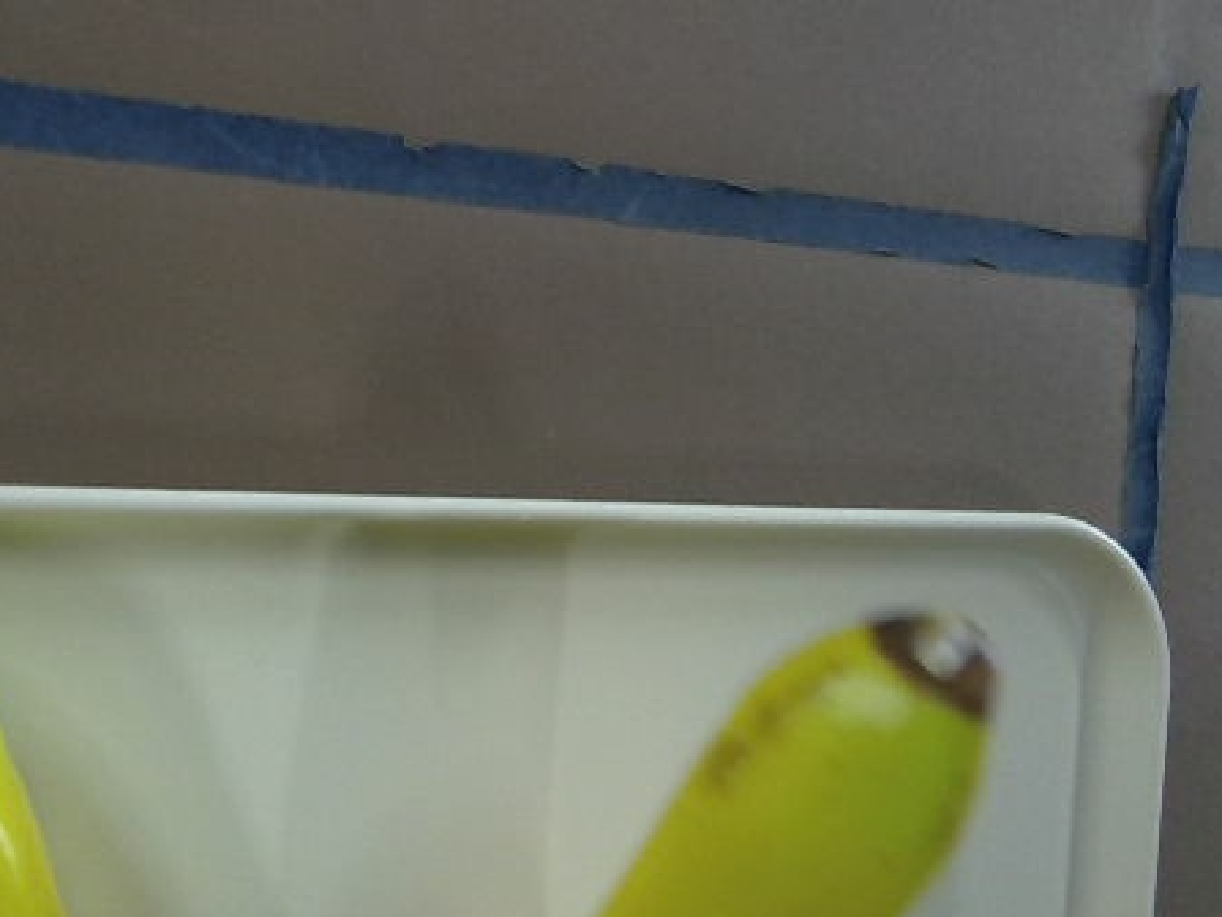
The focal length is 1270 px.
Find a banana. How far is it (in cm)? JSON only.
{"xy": [825, 809], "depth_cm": 21.3}
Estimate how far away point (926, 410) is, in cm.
24.8
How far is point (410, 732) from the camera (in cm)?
21.0
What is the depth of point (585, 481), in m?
0.222
